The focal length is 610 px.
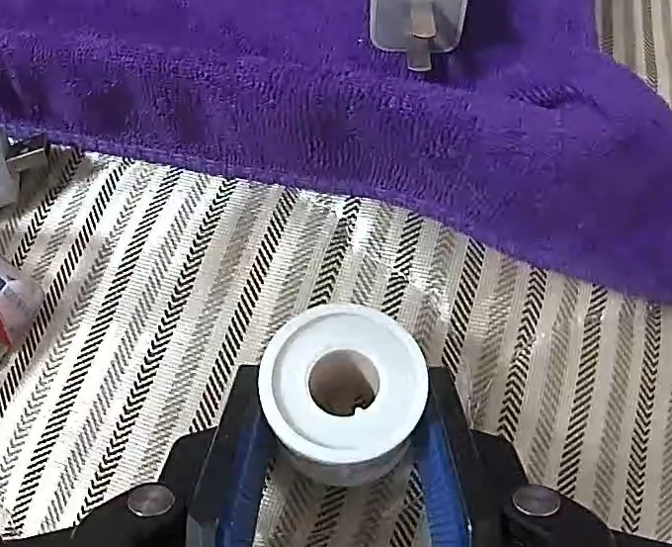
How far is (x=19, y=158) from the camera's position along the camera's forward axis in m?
0.15

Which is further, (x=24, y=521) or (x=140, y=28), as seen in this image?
(x=140, y=28)

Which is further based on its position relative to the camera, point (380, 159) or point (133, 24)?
point (133, 24)

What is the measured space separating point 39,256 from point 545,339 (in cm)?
12.7

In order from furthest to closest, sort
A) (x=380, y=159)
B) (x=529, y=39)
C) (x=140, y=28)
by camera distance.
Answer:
1. (x=140, y=28)
2. (x=529, y=39)
3. (x=380, y=159)

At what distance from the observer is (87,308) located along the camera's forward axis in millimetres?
139

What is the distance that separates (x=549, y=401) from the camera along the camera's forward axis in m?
0.13

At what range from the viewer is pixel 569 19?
13.5 cm

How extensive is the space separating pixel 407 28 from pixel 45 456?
14.4cm

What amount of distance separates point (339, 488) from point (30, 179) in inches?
4.65

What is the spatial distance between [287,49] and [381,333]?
0.10 meters

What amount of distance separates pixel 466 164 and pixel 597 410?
0.204 ft

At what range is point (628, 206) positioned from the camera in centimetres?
12.2

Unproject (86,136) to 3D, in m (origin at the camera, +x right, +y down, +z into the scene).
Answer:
(-0.068, -0.036, 0.152)

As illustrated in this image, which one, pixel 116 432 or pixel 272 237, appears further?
pixel 272 237

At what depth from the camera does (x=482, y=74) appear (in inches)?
6.43

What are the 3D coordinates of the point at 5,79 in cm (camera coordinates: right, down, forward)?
(-8.7, -4.9, 13.6)

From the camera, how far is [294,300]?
0.14m

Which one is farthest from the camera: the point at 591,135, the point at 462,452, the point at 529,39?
the point at 529,39

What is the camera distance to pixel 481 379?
0.13 m

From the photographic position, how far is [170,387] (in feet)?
0.43

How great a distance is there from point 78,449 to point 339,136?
9.0cm

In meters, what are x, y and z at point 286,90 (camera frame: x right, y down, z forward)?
(-0.010, -0.038, 0.121)
